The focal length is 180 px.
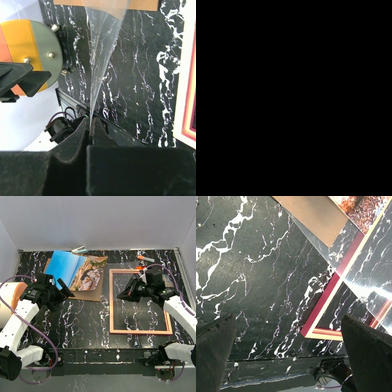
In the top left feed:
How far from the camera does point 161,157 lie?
3.2 centimetres

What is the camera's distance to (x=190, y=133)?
0.281 m

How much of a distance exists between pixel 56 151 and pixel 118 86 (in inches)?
14.19

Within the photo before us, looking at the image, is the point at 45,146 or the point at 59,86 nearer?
the point at 45,146

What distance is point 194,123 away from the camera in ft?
0.918

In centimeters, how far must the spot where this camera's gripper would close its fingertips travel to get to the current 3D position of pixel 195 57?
17.9

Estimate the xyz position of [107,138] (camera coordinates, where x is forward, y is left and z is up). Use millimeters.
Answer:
(95, -5, -22)

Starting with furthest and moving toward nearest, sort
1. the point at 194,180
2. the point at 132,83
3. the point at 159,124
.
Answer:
the point at 132,83
the point at 159,124
the point at 194,180

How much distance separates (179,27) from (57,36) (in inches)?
18.80

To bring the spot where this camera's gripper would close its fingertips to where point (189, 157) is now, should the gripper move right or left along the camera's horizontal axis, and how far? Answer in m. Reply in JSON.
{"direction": "right", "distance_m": 0.023}

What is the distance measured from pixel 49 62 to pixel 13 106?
12.49 inches

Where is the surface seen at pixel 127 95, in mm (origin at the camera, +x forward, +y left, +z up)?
(408, -67, 5)

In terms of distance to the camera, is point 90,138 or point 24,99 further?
point 24,99

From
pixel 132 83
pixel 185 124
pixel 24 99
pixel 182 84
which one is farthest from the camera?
pixel 24 99

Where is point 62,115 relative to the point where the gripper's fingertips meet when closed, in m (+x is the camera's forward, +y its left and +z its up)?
(0.743, 0.172, -0.066)

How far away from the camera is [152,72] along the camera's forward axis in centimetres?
32.1

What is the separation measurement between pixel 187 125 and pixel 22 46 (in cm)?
48.3

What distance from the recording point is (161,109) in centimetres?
33.0

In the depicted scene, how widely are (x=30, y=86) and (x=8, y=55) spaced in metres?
0.180

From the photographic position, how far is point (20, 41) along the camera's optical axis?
520 mm

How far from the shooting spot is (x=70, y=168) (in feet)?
0.151

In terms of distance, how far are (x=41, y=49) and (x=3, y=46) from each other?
4.25 inches

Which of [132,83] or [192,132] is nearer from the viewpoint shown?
[192,132]

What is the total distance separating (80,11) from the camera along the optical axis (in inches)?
17.76

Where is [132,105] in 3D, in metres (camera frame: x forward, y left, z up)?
(0.403, -0.079, -0.017)

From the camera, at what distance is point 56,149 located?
0.080 metres

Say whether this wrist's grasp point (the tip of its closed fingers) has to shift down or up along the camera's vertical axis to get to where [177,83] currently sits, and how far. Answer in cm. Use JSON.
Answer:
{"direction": "up", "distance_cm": 4.3}
